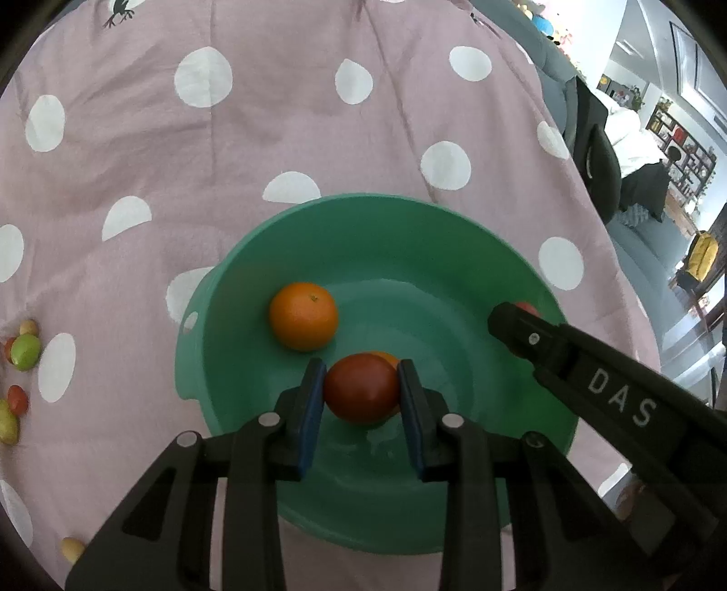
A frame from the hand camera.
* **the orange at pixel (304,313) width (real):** 4.4 cm
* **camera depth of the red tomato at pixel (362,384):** 10.1 cm
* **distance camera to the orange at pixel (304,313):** 16.3 cm
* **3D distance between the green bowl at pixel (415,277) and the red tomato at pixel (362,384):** 13.8 cm
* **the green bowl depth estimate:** 22.3 cm
